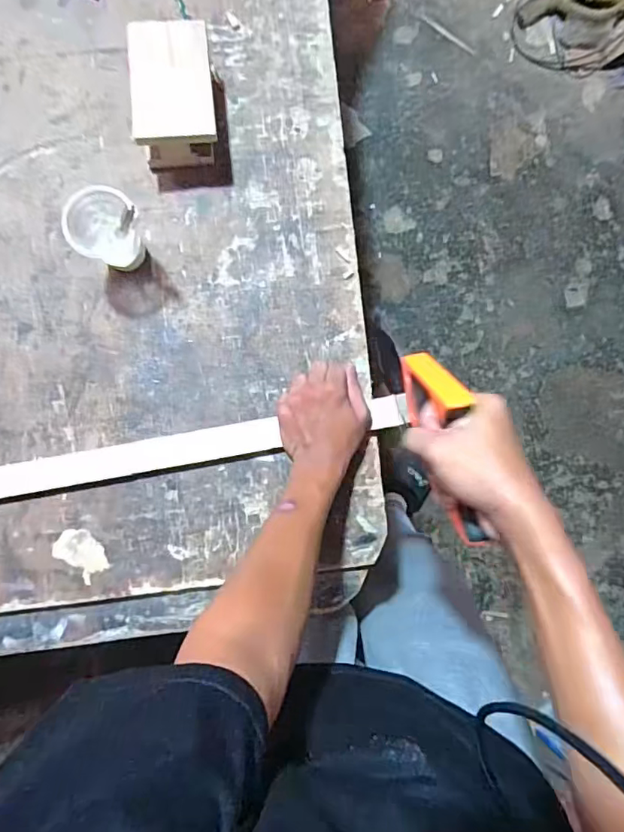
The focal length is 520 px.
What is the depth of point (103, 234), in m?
0.530
